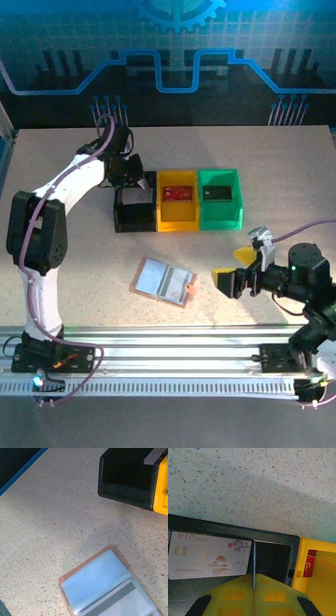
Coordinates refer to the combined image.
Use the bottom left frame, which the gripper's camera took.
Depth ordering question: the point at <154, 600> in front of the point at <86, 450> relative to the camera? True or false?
true
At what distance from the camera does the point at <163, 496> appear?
34.5 cm
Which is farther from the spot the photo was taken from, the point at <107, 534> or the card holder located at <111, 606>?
the point at <107, 534>
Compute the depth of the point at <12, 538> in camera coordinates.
54.5 cm
